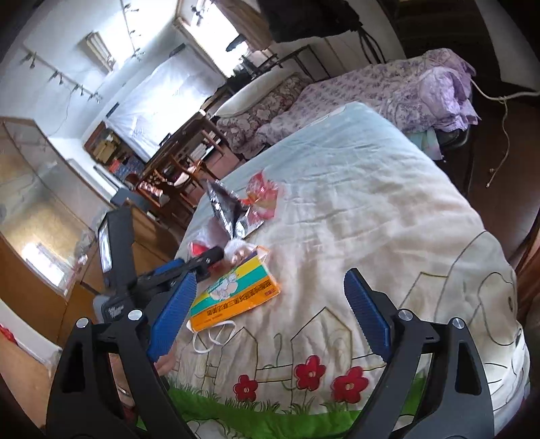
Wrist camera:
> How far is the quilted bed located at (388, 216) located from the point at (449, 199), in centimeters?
Around 6 cm.
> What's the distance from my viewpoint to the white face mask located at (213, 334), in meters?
Around 0.21 m.
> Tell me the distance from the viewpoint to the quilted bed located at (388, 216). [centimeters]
Around 17 cm.
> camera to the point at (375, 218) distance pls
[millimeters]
Around 178 mm.
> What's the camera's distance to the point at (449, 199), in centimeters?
Around 13 cm.
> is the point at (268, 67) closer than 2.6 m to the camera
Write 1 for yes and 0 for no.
1
